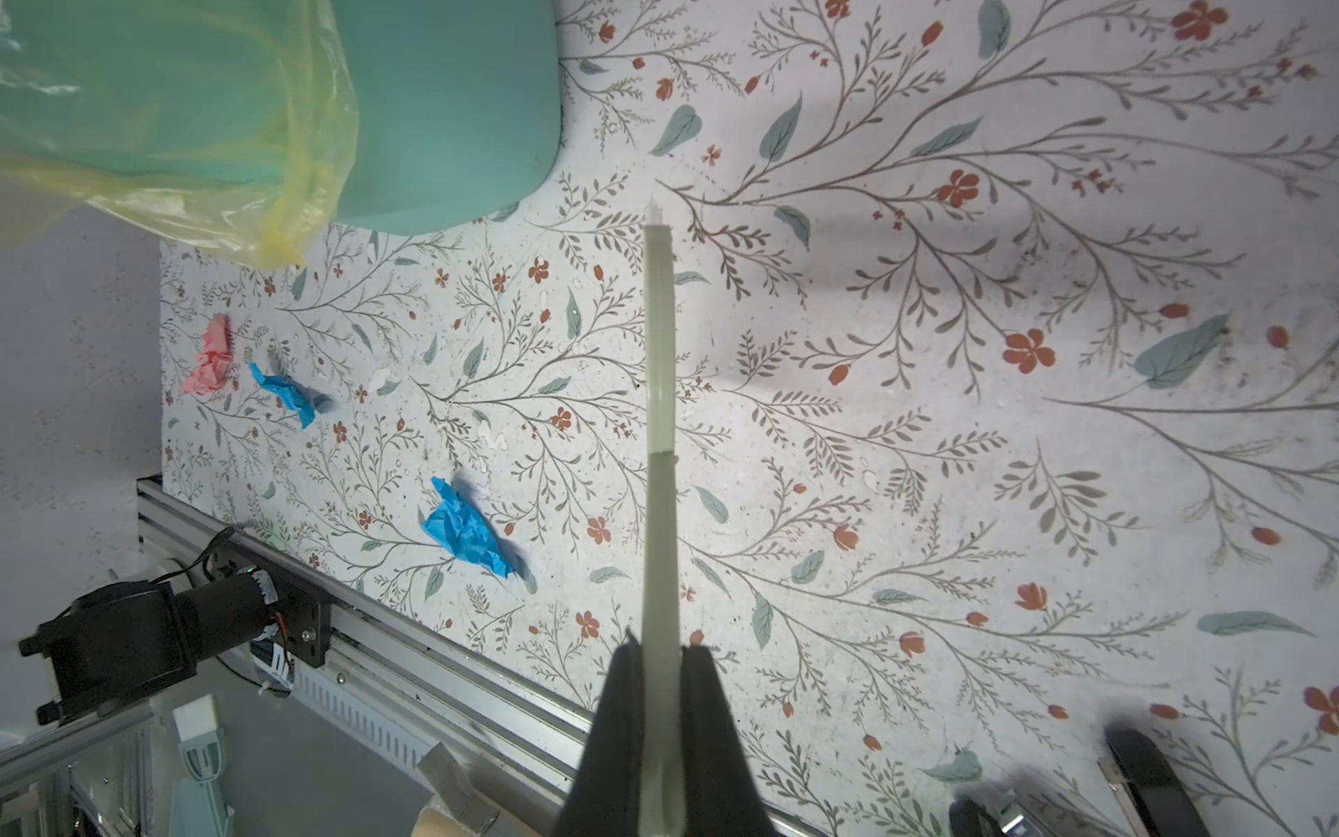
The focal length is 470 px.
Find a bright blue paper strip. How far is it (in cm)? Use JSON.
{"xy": [457, 527], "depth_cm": 35.7}
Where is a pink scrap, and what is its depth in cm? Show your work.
Pixel: (206, 379)
Endpoints: (199, 394), (227, 329)
Span in the image = √((227 − 199)² + (394 − 329)²) = 71 px
Physical span ≈ 7.1 cm
Distance from the camera = focal length × physical span / span in the image = 470 × 7.1 / 71 = 47.0 cm
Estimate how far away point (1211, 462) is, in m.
0.186
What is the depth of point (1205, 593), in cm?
18.9
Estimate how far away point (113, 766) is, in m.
0.718
